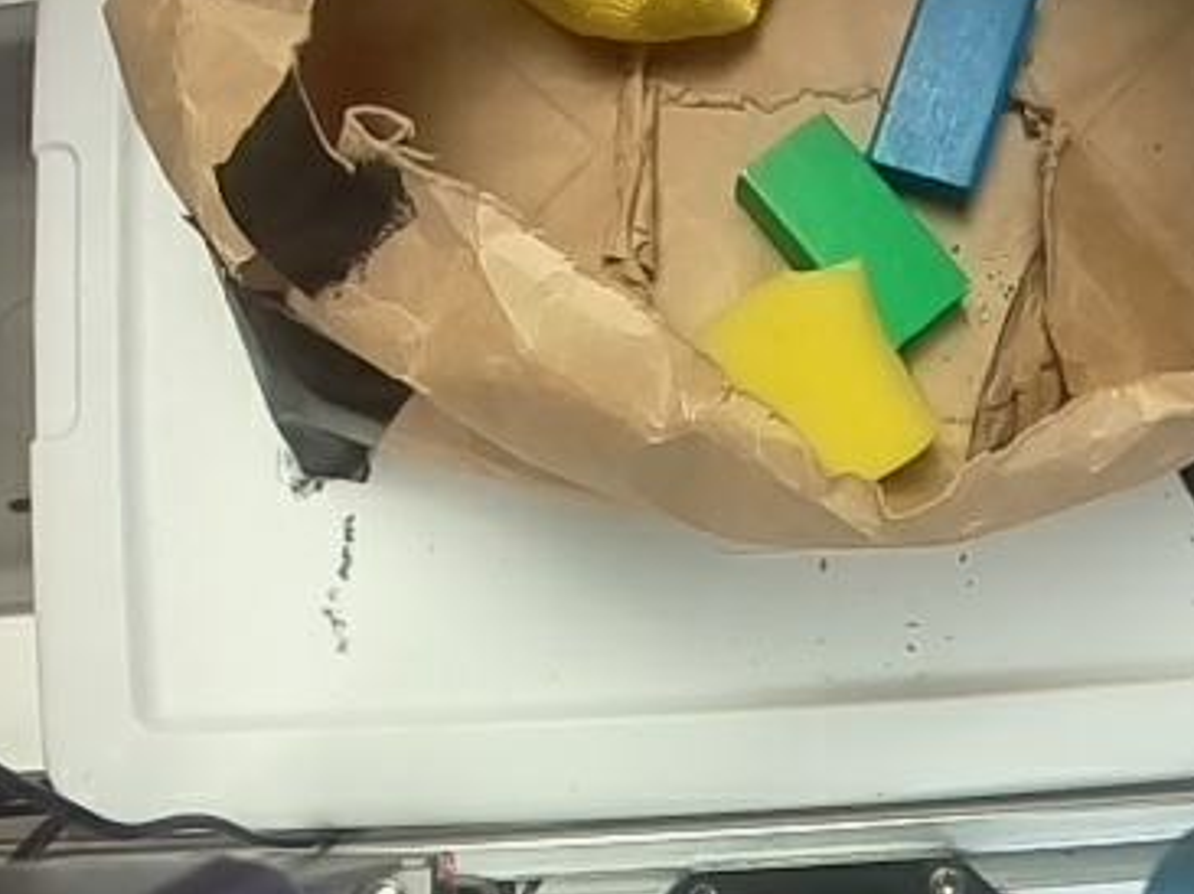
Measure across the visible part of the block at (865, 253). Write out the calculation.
Actual size ≈ 6.3 cm
Endpoints: (774, 143), (928, 329)
Size in pixels = √((928 − 774)² + (329 − 143)²) = 241 px
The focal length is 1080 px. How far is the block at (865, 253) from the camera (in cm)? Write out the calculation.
Distance from the camera = focal length × actual size ÷ size in pixels = 1080 × 6.3 ÷ 241 = 28.2 cm
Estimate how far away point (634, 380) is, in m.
0.181
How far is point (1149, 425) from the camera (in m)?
0.182
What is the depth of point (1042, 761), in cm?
28.7
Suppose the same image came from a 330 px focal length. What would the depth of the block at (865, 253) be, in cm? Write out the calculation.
Distance from the camera = focal length × actual size ÷ size in pixels = 330 × 6.3 ÷ 241 = 8.6 cm
